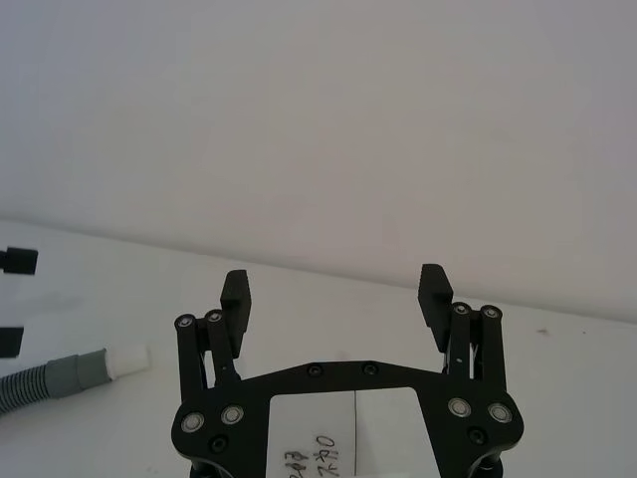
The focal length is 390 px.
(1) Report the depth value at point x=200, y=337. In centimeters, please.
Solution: It's 14.3 centimeters away.
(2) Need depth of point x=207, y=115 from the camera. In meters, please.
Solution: 0.348 meters or so.
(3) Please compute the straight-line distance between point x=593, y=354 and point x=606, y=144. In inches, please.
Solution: It comes to 6.5 inches.
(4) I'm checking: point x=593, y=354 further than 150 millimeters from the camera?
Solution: Yes.
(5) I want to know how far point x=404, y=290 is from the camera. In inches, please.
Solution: Its depth is about 14.5 inches.
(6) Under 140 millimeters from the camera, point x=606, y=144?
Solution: No.
